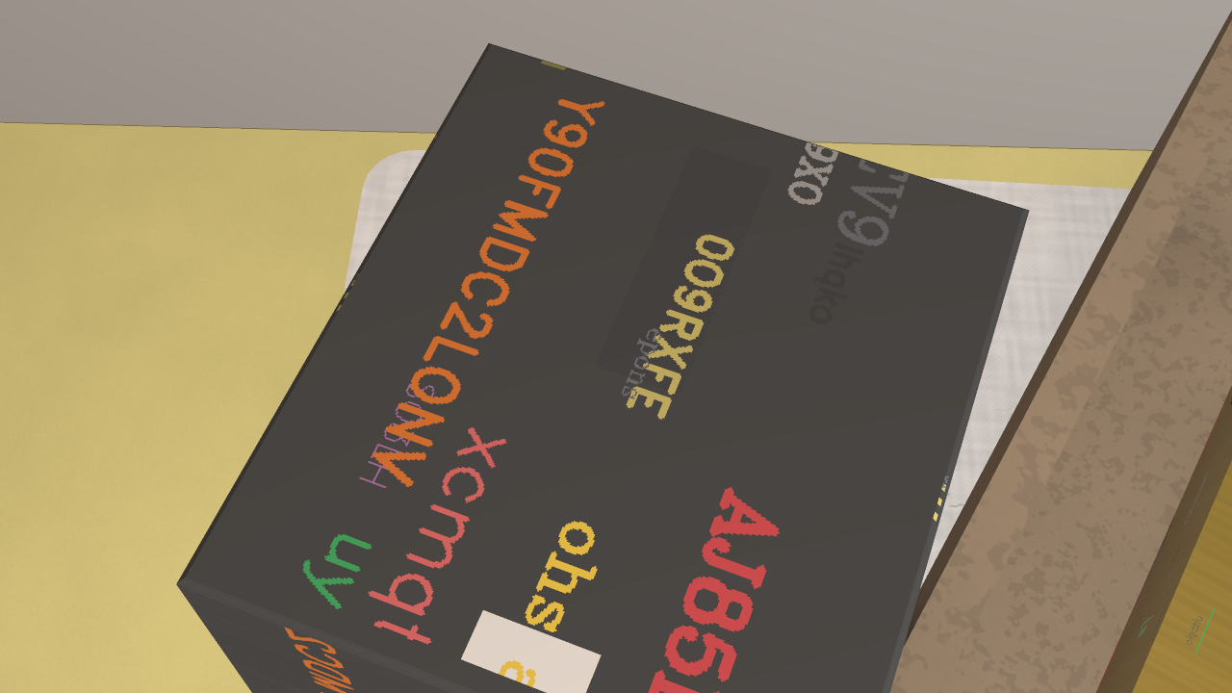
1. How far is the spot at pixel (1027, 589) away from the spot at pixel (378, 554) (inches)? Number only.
10.0
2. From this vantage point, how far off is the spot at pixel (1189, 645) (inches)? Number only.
12.3
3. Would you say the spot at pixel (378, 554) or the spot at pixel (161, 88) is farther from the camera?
spot at pixel (161, 88)
